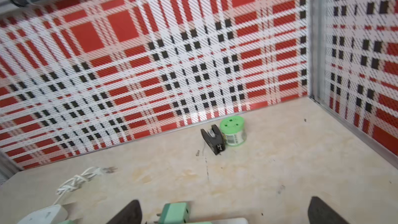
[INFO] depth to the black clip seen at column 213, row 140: 17.8 inches.
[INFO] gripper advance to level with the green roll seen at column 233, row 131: 12.0 inches.
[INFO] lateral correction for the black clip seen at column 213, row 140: Left.
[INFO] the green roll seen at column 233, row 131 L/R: Right.
